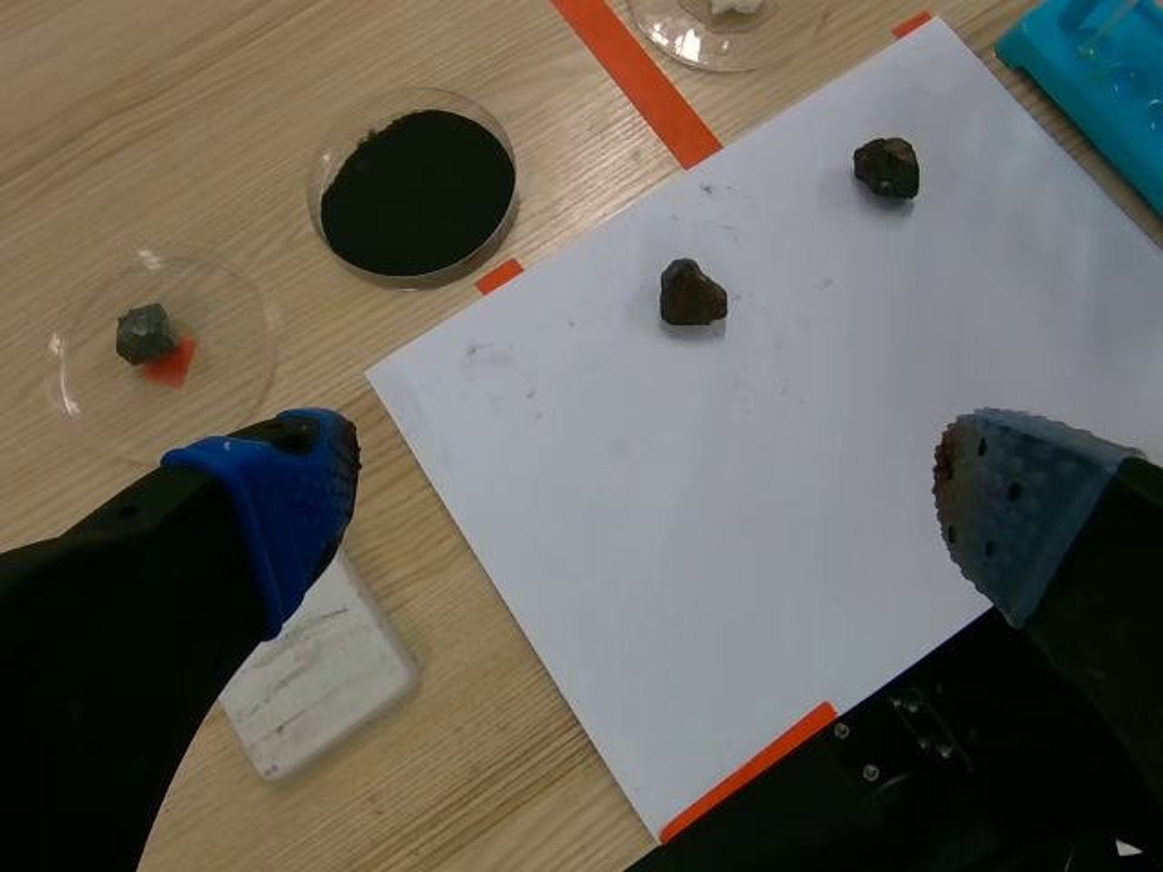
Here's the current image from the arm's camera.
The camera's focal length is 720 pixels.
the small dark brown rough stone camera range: 273 millimeters
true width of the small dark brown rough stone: 25 millimeters
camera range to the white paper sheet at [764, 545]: 267 millimeters
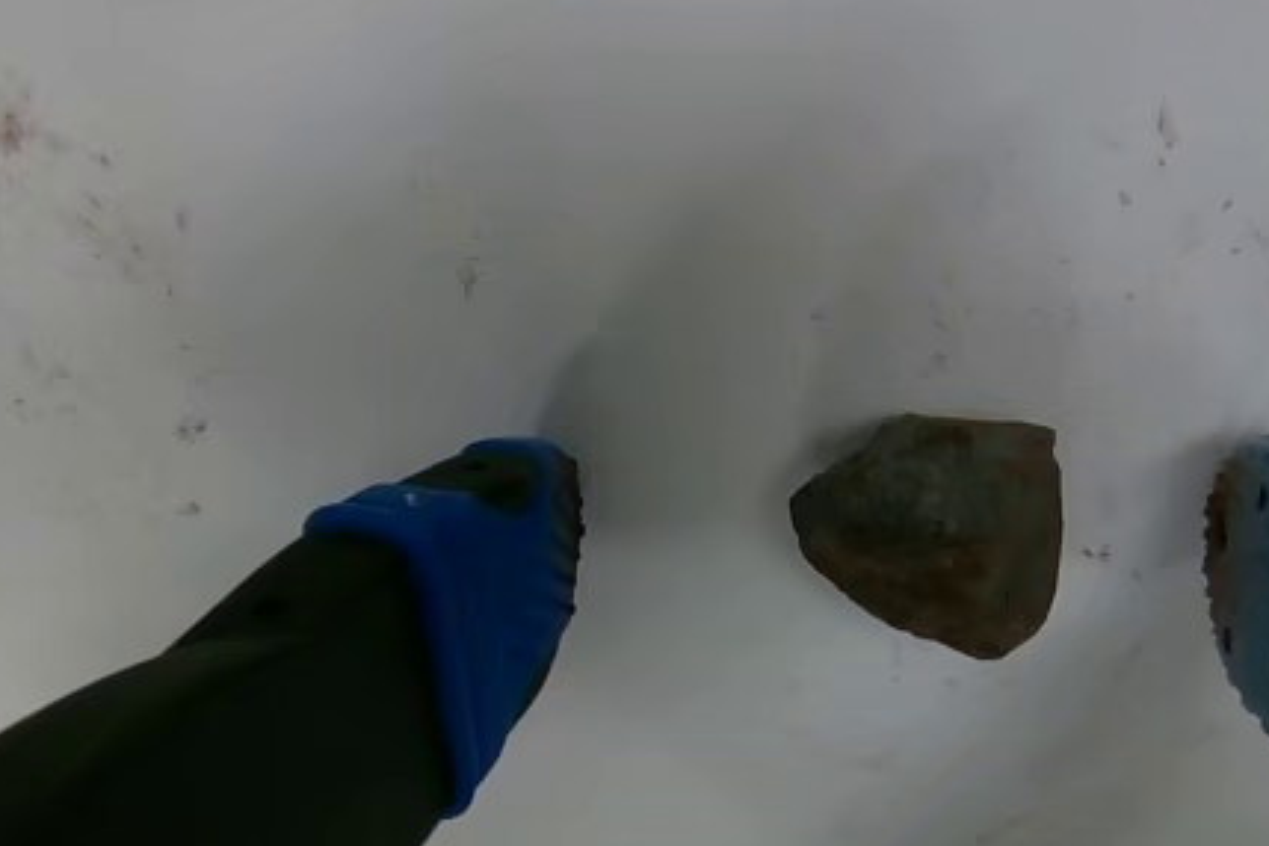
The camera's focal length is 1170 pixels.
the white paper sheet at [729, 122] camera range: 101 millimeters
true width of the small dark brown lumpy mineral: 25 millimeters
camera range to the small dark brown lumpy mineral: 98 millimeters
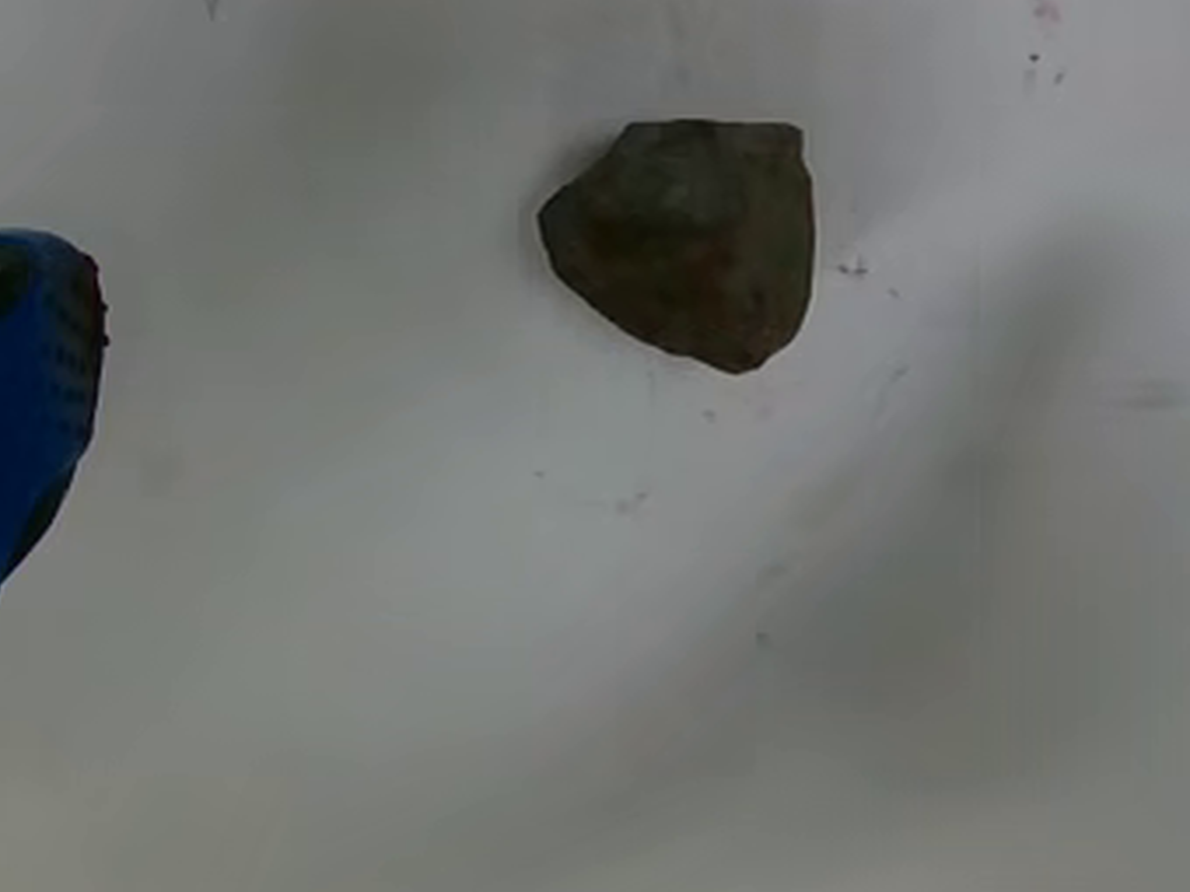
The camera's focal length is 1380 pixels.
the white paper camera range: 179 millimeters
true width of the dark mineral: 25 millimeters
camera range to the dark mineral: 118 millimeters
